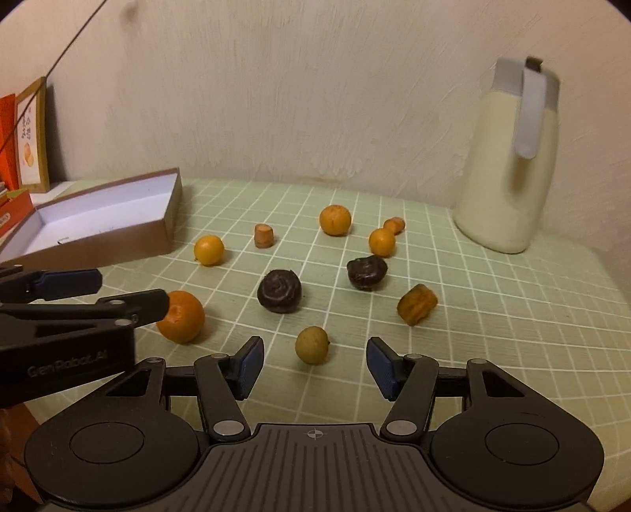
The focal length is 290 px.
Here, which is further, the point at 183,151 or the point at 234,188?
the point at 183,151

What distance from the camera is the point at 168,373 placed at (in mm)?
86

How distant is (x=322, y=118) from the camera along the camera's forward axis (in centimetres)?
44.9

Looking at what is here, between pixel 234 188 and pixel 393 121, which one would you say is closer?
pixel 393 121

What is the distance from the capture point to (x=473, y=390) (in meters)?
0.069

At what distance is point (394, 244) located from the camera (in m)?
0.336

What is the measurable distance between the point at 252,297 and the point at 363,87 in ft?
1.204

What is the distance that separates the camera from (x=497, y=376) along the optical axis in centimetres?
7.5

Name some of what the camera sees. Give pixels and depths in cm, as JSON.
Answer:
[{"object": "beige textured wall", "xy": [296, 91], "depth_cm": 42.8}, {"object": "pale green checked cloth", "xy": [493, 315], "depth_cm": 27.5}, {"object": "cream-coloured jug", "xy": [509, 173], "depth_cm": 29.6}]

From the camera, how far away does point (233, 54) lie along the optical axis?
400mm

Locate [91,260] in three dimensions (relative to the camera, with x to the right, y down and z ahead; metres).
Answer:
(-0.293, -0.015, 0.306)

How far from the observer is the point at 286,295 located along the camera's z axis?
26.5 centimetres

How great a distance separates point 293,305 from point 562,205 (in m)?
0.528

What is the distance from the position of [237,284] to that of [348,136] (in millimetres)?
319

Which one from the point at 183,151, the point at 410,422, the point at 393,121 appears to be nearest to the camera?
the point at 410,422

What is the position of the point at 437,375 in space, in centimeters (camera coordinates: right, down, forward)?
(3.8, 3.2, 8.1)

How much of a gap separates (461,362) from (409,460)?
0.723 ft

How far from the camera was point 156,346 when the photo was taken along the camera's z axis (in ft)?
0.769
